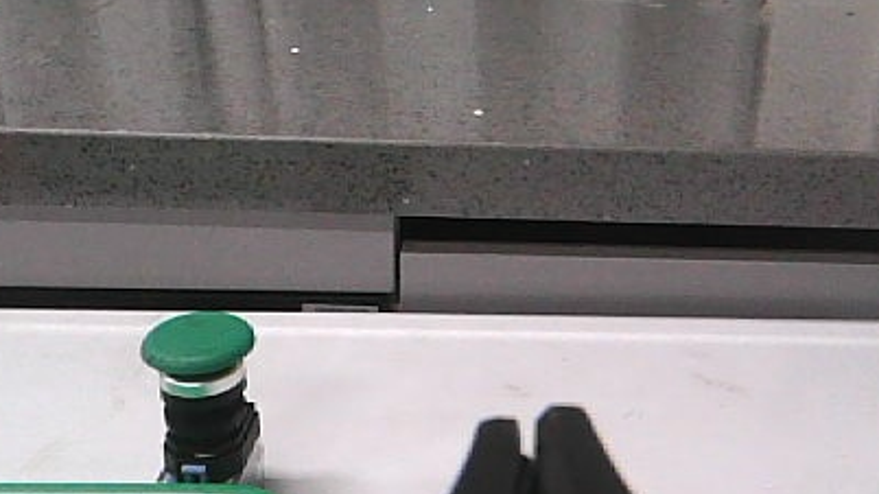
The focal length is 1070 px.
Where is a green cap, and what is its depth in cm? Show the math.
Location: (204, 342)
Edges: (144, 358), (252, 331)
Apparent size = sqrt((252 - 144)**2 + (358 - 331)**2) = 111 px
Physical size ~ 3.8 cm
Distance from the camera = focal length * physical size / apparent size = 1070 * 3.8 / 111 = 36.6 cm
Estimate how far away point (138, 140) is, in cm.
51.8
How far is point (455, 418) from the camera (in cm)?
48.1
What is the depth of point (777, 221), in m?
0.543
